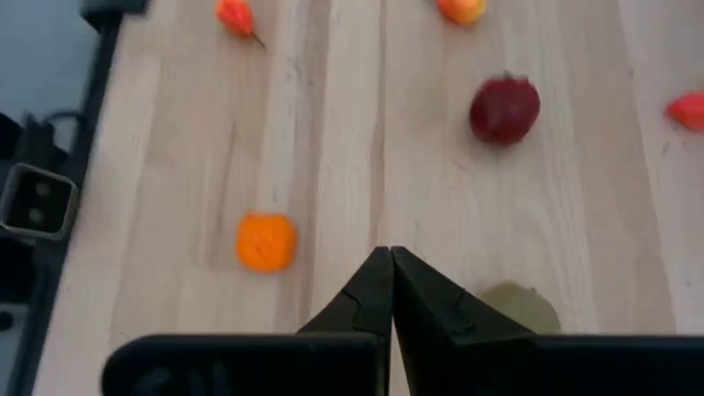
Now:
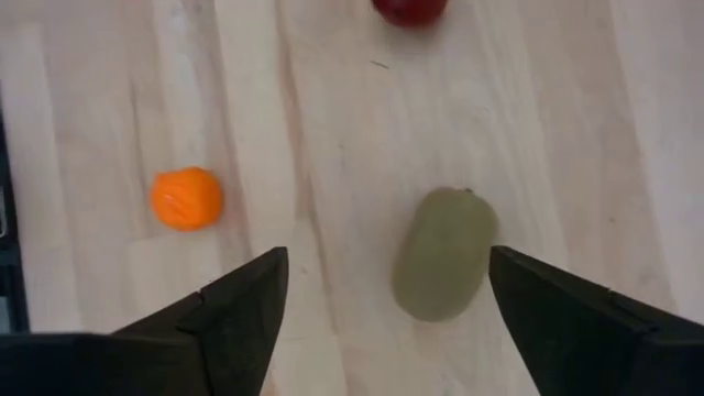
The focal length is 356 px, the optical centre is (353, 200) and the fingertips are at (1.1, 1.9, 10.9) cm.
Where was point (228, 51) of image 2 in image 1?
[329, 122]
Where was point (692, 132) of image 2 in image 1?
out of view
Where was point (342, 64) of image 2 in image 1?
[427, 158]
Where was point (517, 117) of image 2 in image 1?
[569, 234]
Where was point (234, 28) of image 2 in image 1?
[339, 105]
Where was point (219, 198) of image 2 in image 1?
[292, 247]
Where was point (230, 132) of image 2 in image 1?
[316, 190]
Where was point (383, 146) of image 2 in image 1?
[452, 233]
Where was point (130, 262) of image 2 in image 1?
[181, 288]
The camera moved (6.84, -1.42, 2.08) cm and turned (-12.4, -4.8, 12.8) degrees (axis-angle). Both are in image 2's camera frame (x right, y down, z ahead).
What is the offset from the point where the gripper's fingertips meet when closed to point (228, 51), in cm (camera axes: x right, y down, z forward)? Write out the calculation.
Same point in image 1: (329, 122)
Lens distortion: small
With the camera's turn undone = (329, 122) rotated by (12.4, 4.8, -12.8) degrees = (331, 42)
Parallax in x = 331 - 228 = 103 px
Pixels from centre = 331 - 353 = -22 px
Depth = (focal length · move right - pixels from centre · move ahead) / parallax = (356 · 6.84 - (-22) · 2.08) / 103 = (2435.04 - (-45.76)) / 103 = 2480.8 / 103 = 24.1 cm
Right of the camera = (x - centre x) · depth / focal length = (228 - 353) · 24.1 / 356 = -8.5 cm
Down from the camera = (y - centre y) · depth / focal length = (51 - 200) · 24.1 / 356 = -10.1 cm
Offset = (right, down, depth) - fingertips = (-8.5, -10.1, 24.1) - (1.1, 1.9, 10.9) = (-9.6, -12.0, 13.2) cm
Is that point where the fingertips would close? no
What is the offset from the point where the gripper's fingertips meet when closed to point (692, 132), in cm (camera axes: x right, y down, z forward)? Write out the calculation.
Same point in image 1: out of view, so can't triangulate
Estimated depth ≈ 18.6 cm
Right of the camera ≈ 18.0 cm
Down from the camera ≈ -3.6 cm
Offset = (right, down, depth) - fingertips = (18.0, -3.6, 18.6) - (1.1, 1.9, 10.9) = (16.9, -5.5, 7.7) cm
Is that point where the fingertips would close? no
